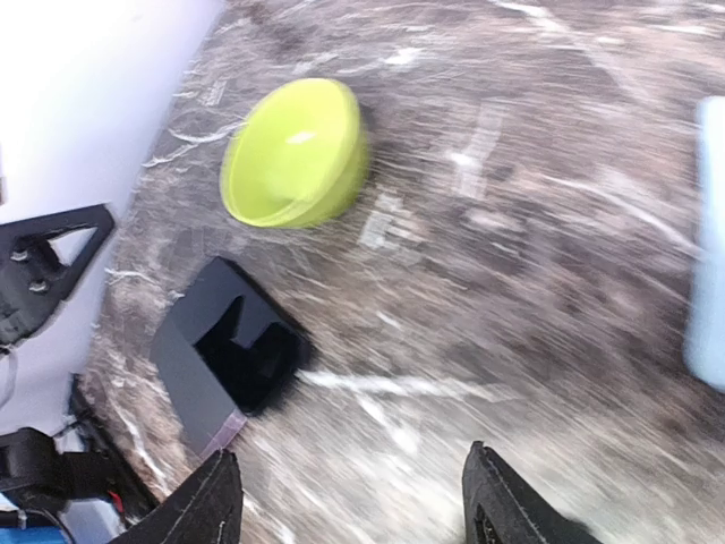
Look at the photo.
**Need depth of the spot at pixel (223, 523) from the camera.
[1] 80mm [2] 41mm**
1

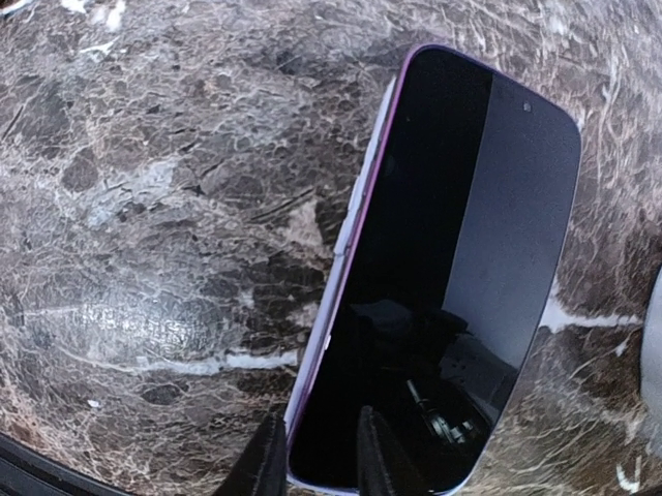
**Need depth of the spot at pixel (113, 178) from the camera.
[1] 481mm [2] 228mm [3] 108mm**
3

